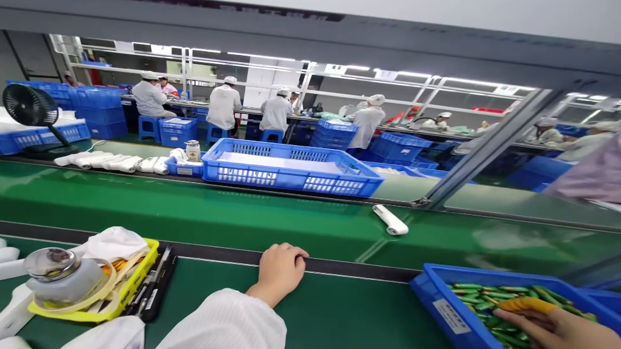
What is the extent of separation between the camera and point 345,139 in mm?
3508

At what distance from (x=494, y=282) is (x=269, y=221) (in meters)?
0.52

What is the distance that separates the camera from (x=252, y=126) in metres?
4.47

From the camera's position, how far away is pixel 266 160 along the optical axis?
0.96 metres

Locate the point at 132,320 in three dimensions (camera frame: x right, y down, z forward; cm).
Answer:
(-22.2, 25.2, 17.9)

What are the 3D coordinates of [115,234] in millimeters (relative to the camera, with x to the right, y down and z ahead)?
(-294, 121, 224)

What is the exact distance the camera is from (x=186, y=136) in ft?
9.26

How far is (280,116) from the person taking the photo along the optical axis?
326.7cm

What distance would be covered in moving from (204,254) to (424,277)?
395mm

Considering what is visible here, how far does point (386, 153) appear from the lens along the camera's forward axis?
3.98m

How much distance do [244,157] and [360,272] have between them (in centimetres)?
73.5

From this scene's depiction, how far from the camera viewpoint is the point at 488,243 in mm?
1715

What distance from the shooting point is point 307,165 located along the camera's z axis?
1053mm

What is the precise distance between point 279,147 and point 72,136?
1006mm

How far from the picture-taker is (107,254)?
0.696ft

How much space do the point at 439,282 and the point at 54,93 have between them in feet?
13.58

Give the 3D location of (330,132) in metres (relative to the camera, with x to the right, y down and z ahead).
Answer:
(0.233, -0.794, 3.245)
